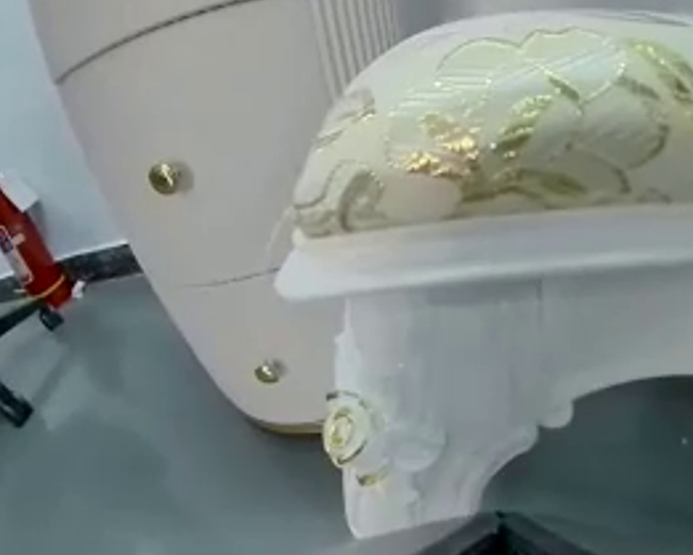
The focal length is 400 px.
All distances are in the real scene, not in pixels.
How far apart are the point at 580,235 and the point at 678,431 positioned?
457mm

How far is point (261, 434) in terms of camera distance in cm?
58.0

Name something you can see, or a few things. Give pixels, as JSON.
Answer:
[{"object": "red fire extinguisher", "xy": [27, 245]}]

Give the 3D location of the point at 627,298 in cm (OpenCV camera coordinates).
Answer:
(7.1, 0.4, 8.6)

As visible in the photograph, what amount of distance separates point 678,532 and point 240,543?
51.8 cm

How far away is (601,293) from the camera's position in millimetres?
87

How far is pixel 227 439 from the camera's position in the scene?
23.40 inches

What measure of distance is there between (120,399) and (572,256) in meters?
0.86

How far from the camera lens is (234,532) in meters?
0.47

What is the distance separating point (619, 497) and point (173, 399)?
69.8 centimetres

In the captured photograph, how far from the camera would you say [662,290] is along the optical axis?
81 millimetres

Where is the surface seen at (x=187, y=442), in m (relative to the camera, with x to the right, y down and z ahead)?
(-0.259, 0.246, 0.618)

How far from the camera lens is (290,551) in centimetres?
43.1

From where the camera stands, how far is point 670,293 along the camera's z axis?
0.265ft

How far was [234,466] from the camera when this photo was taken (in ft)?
1.81
